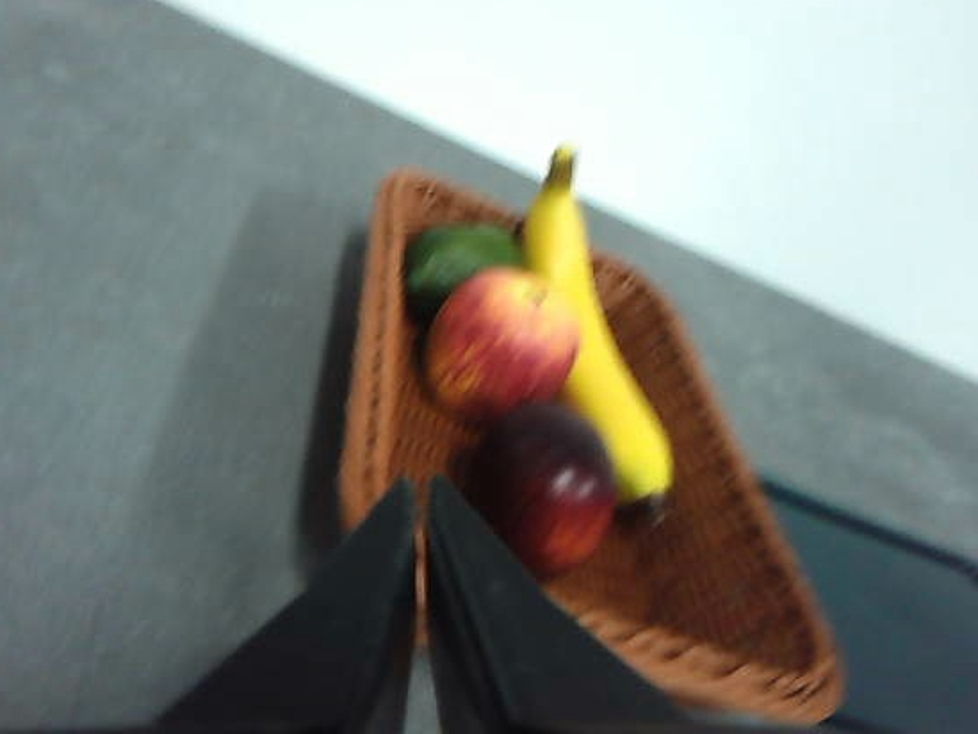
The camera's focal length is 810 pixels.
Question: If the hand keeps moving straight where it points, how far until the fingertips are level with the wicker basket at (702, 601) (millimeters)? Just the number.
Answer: 169

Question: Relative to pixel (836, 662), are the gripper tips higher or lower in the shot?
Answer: higher

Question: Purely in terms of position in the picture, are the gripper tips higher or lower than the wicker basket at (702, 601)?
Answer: higher

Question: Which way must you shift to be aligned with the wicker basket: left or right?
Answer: right

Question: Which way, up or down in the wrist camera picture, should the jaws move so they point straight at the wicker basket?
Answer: down

